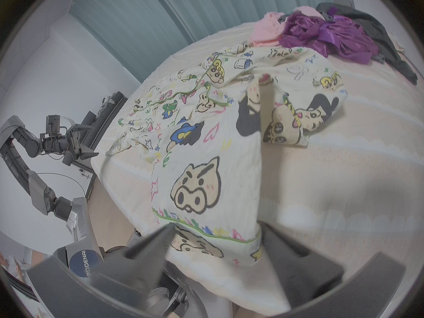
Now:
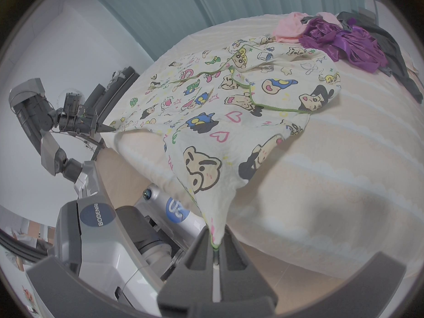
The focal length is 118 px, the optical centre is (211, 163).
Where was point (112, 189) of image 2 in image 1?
[110, 223]
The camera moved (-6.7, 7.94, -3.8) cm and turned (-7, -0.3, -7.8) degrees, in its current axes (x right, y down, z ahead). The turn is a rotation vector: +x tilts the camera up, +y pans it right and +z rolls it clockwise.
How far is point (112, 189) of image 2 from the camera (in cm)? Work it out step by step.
Match in image 1: (110, 223)
Lens distortion: too large to triangulate
Depth ≈ 103.5 cm
